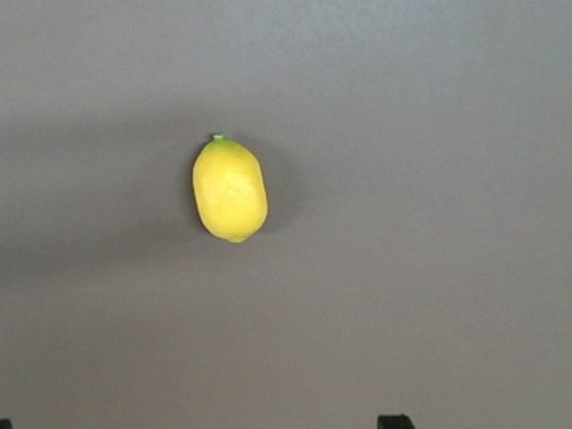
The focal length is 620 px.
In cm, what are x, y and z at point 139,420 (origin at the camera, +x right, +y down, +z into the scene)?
(-14.8, 20.7, 61.6)

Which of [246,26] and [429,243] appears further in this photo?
[429,243]

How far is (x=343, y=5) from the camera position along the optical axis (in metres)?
0.522

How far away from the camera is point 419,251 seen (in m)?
0.587

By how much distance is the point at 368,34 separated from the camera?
530 millimetres

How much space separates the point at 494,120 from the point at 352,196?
141mm

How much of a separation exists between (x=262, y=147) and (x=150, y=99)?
0.107 m

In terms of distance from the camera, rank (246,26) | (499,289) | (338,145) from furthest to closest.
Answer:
(499,289), (338,145), (246,26)

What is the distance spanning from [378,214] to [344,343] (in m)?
0.133

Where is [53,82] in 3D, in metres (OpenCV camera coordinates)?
(-0.203, -0.115, 0.520)

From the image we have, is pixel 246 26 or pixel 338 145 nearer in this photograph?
pixel 246 26

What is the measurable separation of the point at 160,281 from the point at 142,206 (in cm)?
7.4

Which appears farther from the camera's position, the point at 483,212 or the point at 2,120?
the point at 483,212

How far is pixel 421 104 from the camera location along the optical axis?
1.804ft

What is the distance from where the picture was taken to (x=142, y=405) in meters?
0.612

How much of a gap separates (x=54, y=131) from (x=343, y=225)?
0.274 metres

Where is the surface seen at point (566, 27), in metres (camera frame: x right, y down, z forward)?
(0.239, -0.160, 0.541)

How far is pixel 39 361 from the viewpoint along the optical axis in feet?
1.938

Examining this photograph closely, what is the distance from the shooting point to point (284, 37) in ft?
1.724

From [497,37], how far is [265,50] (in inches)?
7.86

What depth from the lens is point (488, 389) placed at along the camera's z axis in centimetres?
63.2

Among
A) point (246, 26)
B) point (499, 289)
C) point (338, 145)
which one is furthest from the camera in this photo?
point (499, 289)

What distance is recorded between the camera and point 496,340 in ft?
2.028
